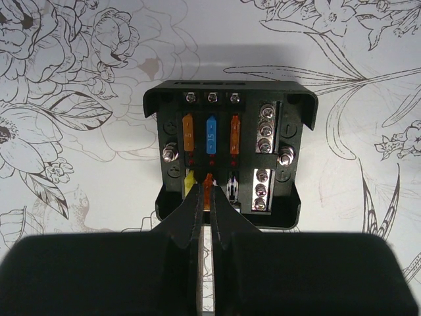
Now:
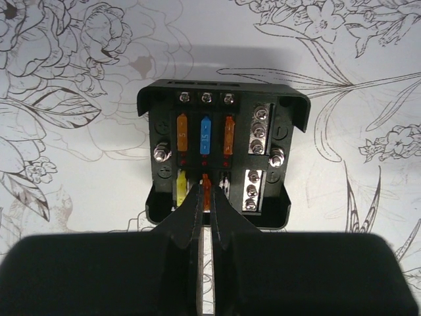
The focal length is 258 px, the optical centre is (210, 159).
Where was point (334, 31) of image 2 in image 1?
[344, 24]
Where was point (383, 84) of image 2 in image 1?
[399, 77]
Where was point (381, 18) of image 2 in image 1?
[396, 6]
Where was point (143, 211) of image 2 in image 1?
[155, 210]
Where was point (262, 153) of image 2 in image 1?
[269, 151]
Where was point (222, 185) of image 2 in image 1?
[230, 184]
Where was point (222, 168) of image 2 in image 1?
[230, 167]
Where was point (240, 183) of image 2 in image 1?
[248, 182]
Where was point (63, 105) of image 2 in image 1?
[77, 108]
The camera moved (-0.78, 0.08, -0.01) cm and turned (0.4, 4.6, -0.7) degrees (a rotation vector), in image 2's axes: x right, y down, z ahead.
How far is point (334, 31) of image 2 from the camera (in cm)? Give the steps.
Same point in image 1: (344, 24)
Lens distortion: small
Without the rotation = (344, 24) rotated by (-0.4, -4.6, 0.7) degrees = (320, 33)
Parallax in x = 320 - 334 = -14 px
Pixels from centre = 320 - 210 = 110 px
Depth = (focal length · move right - pixels from centre · move ahead) / parallax = (258 · (-0.78) - 110 · (-0.01)) / (-14) = (-201.24 - (-1.1)) / (-14) = -200.14 / (-14) = 14.3 cm
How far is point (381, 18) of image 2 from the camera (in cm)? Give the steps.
Same point in image 1: (396, 6)
Lens distortion: small
Without the rotation = (396, 6) rotated by (-0.4, -4.6, 0.7) degrees = (367, 18)
Parallax in x = 367 - 381 = -14 px
Pixels from centre = 367 - 210 = 157 px
Depth = (focal length · move right - pixels from centre · move ahead) / parallax = (258 · (-0.78) - 157 · (-0.01)) / (-14) = (-201.24 - (-1.57)) / (-14) = -199.67 / (-14) = 14.3 cm
